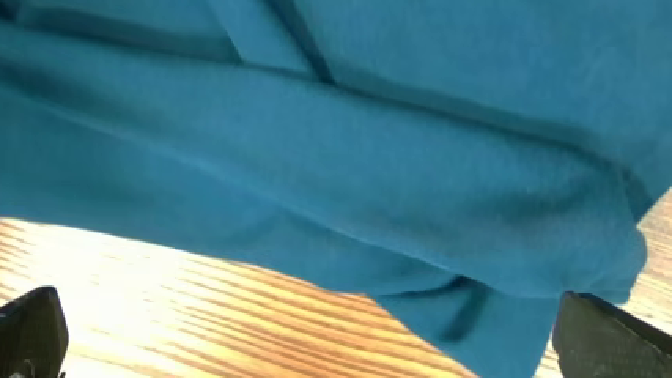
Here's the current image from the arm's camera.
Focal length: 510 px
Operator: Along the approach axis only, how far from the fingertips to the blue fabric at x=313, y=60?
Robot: Approximately 20.8 centimeters
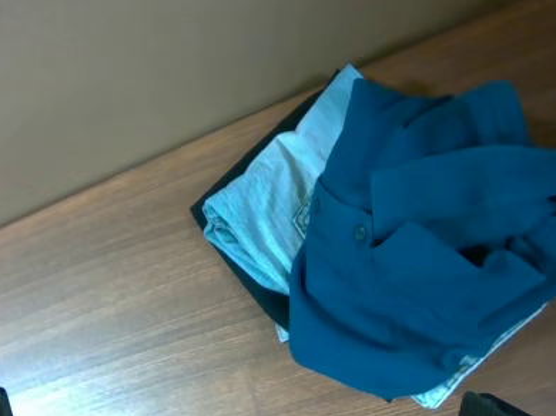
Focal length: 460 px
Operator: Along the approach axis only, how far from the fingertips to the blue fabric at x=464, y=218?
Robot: Approximately 23.1 centimeters
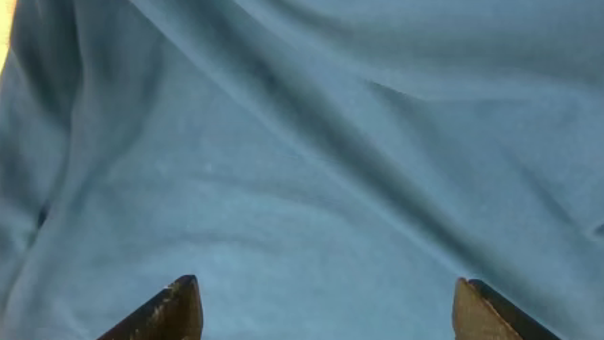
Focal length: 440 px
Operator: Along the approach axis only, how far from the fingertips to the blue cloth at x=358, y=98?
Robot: Approximately 20.0 centimeters
